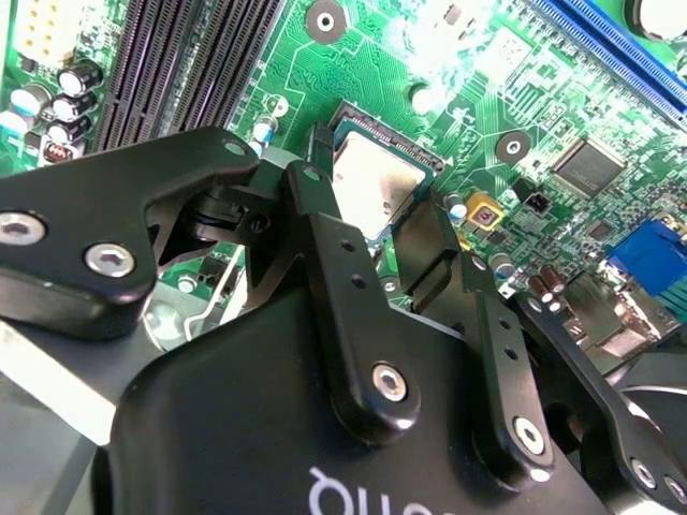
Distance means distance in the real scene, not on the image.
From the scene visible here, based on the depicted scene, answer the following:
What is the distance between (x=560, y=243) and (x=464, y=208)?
49 millimetres

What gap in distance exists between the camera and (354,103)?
13.8cm

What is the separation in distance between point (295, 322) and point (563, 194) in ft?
0.416

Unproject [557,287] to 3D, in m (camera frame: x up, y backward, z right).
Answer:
(-0.013, -0.171, 0.088)

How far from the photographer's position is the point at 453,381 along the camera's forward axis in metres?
0.086

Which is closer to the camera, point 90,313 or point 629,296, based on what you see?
point 90,313

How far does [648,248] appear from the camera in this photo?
0.160m

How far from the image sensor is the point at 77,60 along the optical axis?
129 mm

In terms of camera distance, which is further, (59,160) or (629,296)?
(629,296)

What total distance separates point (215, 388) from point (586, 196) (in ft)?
0.503

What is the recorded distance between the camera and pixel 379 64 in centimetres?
13.1

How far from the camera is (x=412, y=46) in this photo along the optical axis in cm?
12.8

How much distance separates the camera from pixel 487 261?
0.177 m

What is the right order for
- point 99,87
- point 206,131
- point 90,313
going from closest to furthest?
point 90,313, point 206,131, point 99,87

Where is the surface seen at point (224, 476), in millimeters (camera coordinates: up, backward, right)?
(-27, -52, -14)

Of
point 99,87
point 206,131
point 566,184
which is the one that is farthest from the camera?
point 566,184

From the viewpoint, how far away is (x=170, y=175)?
88mm

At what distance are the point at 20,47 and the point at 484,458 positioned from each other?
154mm

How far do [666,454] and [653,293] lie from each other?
0.240 ft

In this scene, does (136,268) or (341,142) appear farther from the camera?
(341,142)

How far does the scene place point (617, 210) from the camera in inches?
6.40

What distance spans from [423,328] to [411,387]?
26mm

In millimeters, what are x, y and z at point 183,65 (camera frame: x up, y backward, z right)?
(58, -130, -49)
